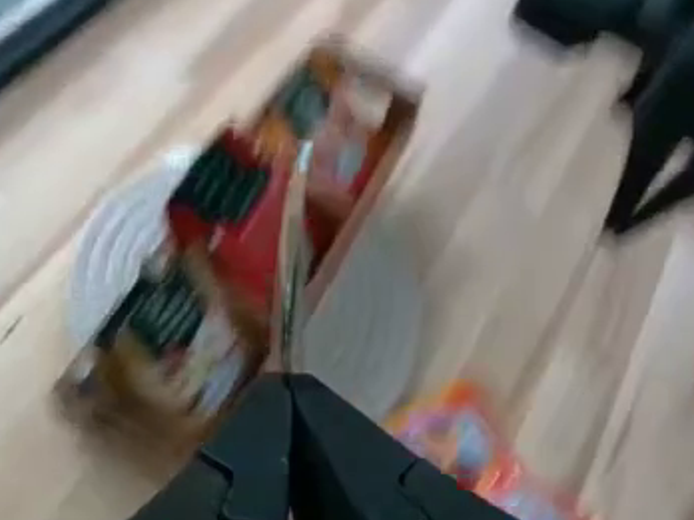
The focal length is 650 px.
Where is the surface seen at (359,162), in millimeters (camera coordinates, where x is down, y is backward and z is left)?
(-54, -368, -5)

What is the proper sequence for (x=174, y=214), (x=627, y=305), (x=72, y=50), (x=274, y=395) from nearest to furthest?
(x=274, y=395) → (x=174, y=214) → (x=72, y=50) → (x=627, y=305)

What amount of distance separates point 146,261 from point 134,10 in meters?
0.243

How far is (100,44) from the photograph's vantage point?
41.0cm

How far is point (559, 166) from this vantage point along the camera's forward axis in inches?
19.23

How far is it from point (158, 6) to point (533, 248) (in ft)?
0.986

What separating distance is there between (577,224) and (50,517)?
0.374 m

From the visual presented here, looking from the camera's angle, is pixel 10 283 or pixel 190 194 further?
pixel 10 283

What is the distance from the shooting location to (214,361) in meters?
0.277

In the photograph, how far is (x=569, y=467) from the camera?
375 millimetres

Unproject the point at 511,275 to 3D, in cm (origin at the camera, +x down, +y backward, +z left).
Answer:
(1.1, -42.7, -10.0)

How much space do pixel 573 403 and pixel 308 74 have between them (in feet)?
0.791

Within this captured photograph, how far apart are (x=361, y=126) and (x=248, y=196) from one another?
102 mm

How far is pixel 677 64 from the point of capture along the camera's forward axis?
282 millimetres

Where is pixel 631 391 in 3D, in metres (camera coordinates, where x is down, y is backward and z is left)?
(0.079, -0.413, -0.167)

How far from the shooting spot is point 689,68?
27.7cm

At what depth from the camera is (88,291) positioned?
0.322 metres

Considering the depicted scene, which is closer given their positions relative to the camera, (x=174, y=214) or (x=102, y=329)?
(x=102, y=329)

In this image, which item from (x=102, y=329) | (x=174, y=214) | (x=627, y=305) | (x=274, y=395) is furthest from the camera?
(x=627, y=305)

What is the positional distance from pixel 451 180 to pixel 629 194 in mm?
136

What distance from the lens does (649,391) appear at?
418mm

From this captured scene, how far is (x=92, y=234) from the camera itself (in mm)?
338

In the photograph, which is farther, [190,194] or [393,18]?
[393,18]
